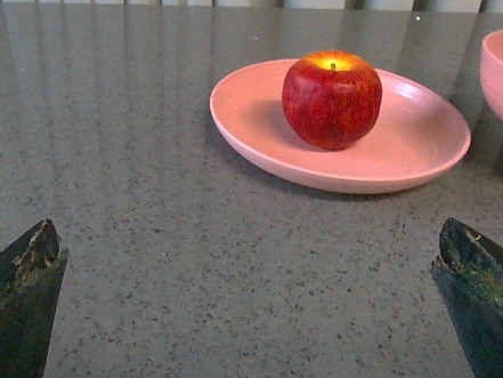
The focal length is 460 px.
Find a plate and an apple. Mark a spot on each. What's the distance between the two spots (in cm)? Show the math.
Plate: at (420, 135), depth ≈ 35.6 cm
Apple: at (331, 89), depth ≈ 30.7 cm
Offset in the image plane ≈ 9.0 cm
Depth offset = 35.6 − 30.7 = 4.9 cm
Straight-line distance = √(offset in the image plane² + depth offset²) = √(9.0² + 4.9²) = 10.2 cm
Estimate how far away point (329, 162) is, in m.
0.332
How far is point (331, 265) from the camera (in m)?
0.249
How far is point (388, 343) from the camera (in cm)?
20.7
